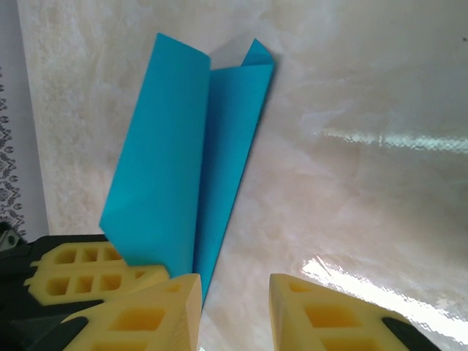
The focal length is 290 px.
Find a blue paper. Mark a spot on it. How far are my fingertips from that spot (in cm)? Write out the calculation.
Where the fingertips would meet: at (236, 287), depth ~ 9.3 cm
Blue paper: at (148, 219), depth ~ 14.0 cm
Forward = object depth - fingertip depth = 14.0 - 9.3 = 4.7 cm
Right of the fingertips ~ -4.2 cm
Down from the fingertips ~ -1.5 cm
Distance = sqrt(forward**2 + right**2 + down**2) = sqrt(4.7**2 + (-4.2)**2 + (-1.5)**2) = 6.5 cm
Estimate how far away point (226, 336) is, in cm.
20.2
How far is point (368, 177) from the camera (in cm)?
11.7
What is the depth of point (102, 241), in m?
0.159
